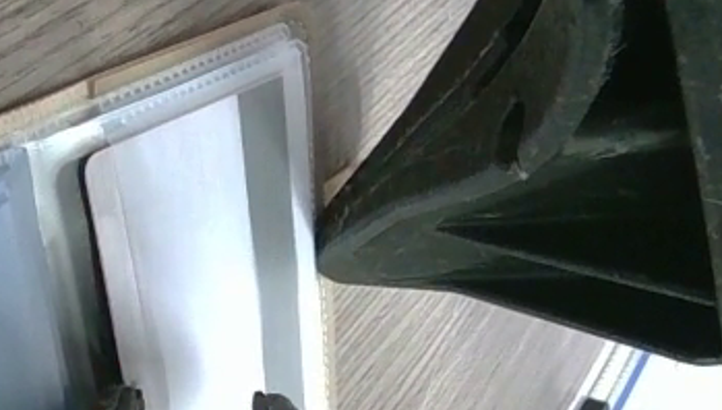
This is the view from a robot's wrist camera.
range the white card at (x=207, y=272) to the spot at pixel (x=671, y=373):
20.9 inches
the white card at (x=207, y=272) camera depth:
6.3 inches
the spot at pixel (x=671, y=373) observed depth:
24.7 inches
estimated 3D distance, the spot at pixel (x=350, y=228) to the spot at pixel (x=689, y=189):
2.3 inches
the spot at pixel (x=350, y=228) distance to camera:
6.7 inches
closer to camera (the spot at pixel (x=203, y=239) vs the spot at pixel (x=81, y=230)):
The spot at pixel (x=81, y=230)
